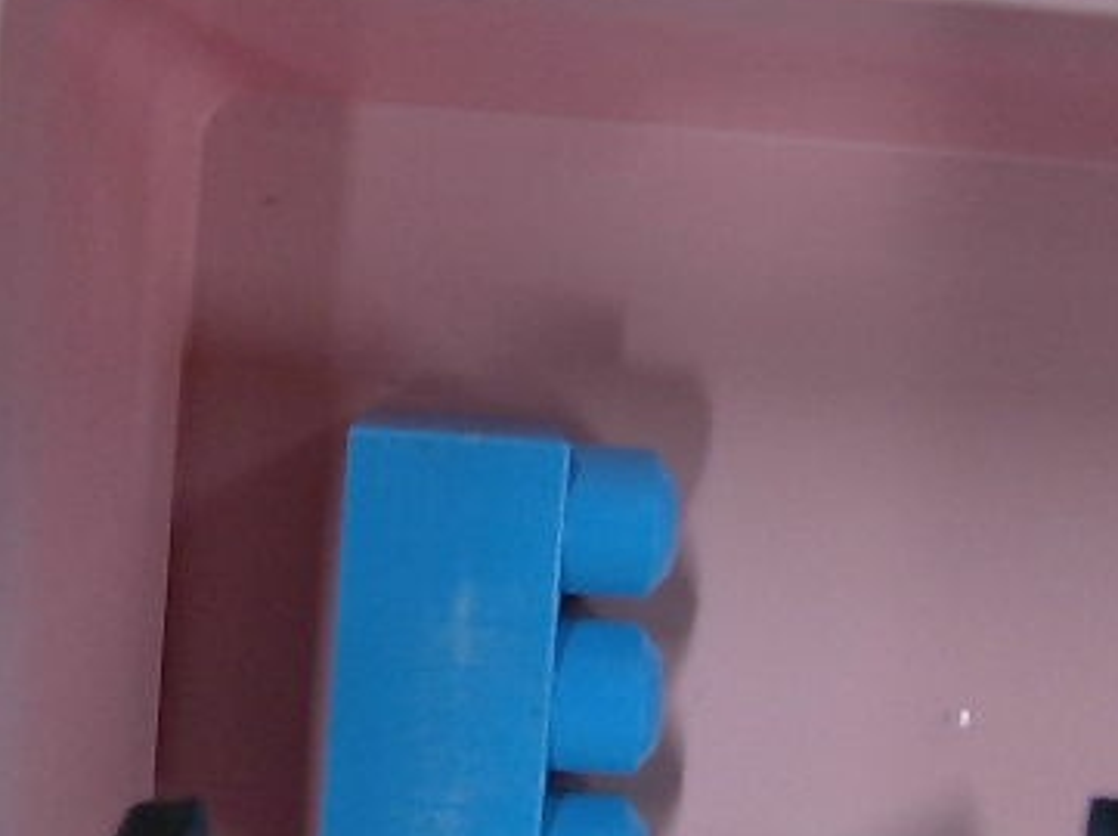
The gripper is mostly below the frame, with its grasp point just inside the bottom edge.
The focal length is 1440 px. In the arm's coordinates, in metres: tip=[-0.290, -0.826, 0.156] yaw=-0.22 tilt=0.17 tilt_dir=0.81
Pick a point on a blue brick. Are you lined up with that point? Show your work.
Blue brick: pixel (472, 688)
Where the gripper would land: (567, 627)
Gap right in the image ≈ -0.018 m
Gap up in the image ≈ -0.009 m
Image right, in the arm's axes = (cos(yaw), sin(yaw)) = (cos(-0.22), sin(-0.22)) = (0.976, -0.218)
Image up, in the arm's axes = (-sin(yaw), cos(yaw)) = (0.218, 0.976)
Move = gap right × image right + gap up × image up = -0.018 × (0.976, -0.218) + (-0.009) × (0.218, 0.976) = (-0.020, -0.005) m
Goal = tip + move = (-0.290, -0.826) + (-0.020, -0.005) = (-0.310, -0.831) m
Length of the move = √((-0.020)² + (-0.005)²) = 0.021 m
Lined up (within 0.02 m)? 0.021 ≥ 0.02, so no
